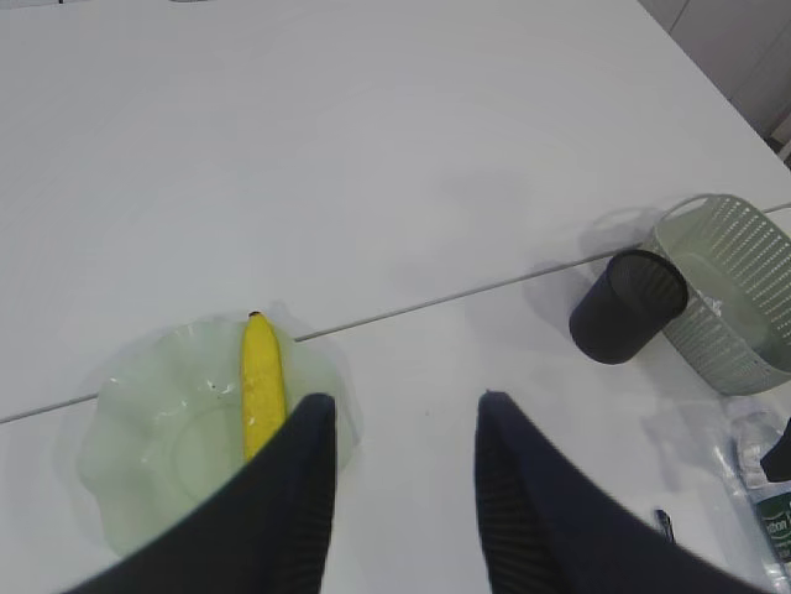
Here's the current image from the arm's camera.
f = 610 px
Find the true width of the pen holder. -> 0.080 metres
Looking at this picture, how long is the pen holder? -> 0.130 metres
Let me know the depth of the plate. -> 0.533 metres
